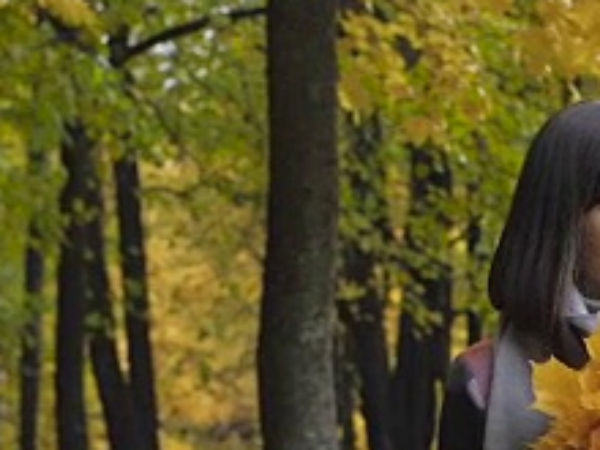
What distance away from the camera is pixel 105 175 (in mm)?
17904

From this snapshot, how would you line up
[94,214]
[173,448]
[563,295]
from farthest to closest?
[173,448]
[94,214]
[563,295]

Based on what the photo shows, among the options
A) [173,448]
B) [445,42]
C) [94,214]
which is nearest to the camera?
[445,42]

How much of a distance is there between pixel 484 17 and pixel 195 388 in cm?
1790

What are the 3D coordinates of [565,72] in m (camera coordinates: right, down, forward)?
(0.92, -0.53, 6.59)

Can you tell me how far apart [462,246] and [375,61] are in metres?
10.4

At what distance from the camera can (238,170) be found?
622 inches

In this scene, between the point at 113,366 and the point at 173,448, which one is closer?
the point at 113,366

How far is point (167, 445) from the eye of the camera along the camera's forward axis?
1120 inches

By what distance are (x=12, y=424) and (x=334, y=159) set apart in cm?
2045

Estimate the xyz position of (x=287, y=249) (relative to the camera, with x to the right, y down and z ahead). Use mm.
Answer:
(-51, 105, 8187)

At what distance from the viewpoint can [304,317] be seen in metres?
8.19

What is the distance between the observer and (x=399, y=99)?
31.4 feet

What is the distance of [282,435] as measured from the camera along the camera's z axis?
27.0 feet

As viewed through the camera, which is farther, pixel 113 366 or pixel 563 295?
pixel 113 366

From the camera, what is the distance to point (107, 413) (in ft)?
55.4

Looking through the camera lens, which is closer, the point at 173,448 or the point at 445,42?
the point at 445,42

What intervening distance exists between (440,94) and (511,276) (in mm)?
5909

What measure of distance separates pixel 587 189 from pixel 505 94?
9.77 metres

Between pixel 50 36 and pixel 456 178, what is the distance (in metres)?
4.08

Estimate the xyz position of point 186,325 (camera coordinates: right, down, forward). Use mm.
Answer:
(-1639, 1475, 28021)

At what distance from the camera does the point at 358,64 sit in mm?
9463

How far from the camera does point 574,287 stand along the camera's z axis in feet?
9.41
